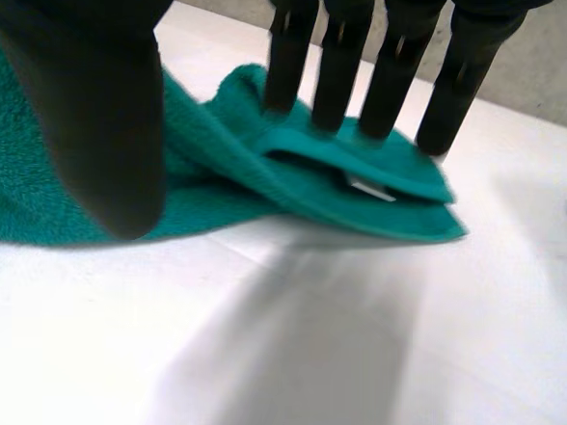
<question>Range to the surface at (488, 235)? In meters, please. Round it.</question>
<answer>0.30 meters</answer>
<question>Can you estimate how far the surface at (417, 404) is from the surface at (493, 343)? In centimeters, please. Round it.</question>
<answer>7 centimeters</answer>
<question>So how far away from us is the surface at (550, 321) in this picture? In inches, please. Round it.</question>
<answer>10 inches</answer>
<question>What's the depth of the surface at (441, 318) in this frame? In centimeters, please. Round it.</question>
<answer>23 centimeters</answer>
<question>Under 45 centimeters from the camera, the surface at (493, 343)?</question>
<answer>yep</answer>
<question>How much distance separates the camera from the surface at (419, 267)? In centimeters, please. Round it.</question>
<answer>26 centimeters</answer>
